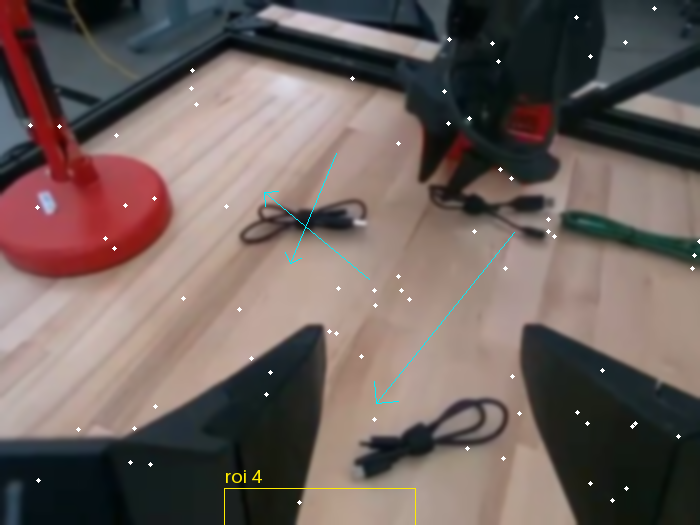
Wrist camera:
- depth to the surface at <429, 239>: 46.6 cm
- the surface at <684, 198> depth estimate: 52.4 cm
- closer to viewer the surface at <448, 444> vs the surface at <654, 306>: The surface at <448, 444>
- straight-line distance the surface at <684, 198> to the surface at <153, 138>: 62.5 cm
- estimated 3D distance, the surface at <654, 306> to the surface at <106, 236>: 49.3 cm
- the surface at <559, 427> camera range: 8.6 cm
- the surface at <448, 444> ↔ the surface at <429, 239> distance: 20.6 cm
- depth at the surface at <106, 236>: 42.4 cm
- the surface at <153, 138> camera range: 56.8 cm
